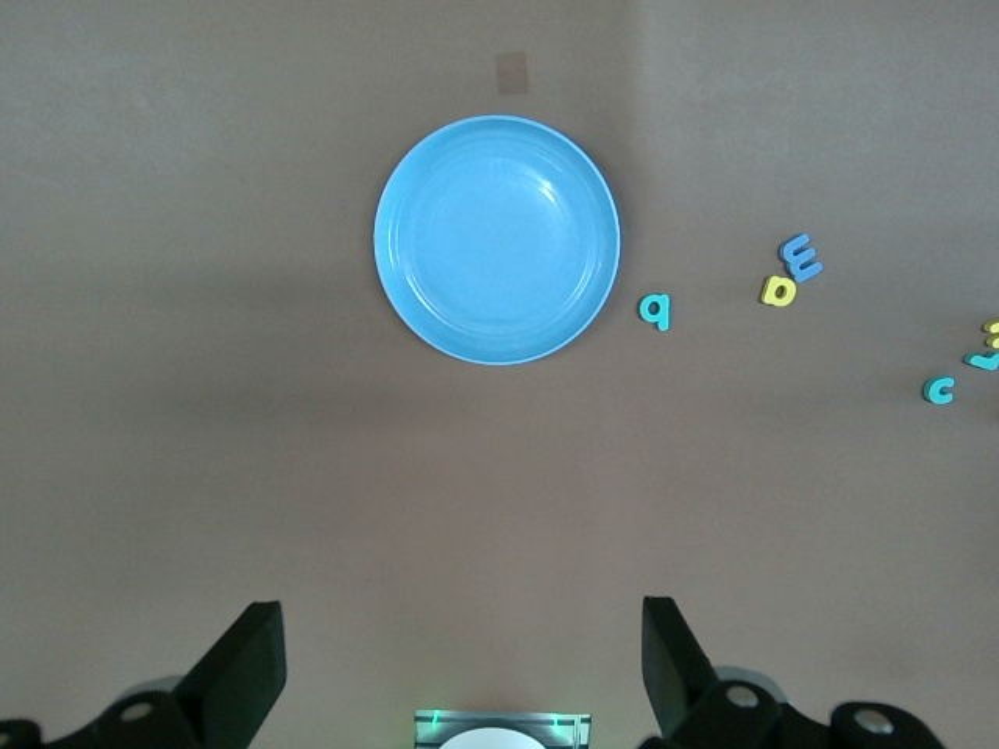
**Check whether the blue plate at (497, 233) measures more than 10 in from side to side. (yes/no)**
No.

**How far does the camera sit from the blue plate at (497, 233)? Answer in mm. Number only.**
502

